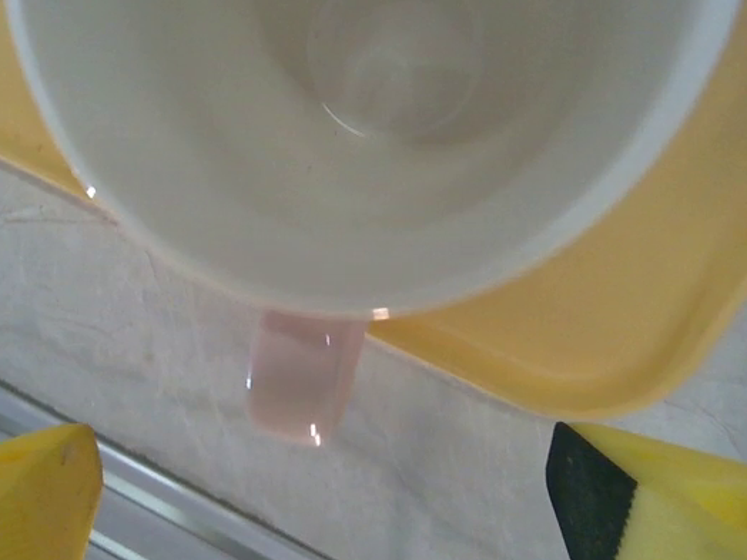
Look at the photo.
**Question:** Tool tip moves 40 millimetres along its heading. Still short of the yellow tray at pixel x=589, y=338 afterwards?
**Answer:** yes

**Question:** The yellow tray at pixel x=589, y=338, left or right of the fingertips, and how much, in millimeters? No need to be exact.
**Answer:** right by 77

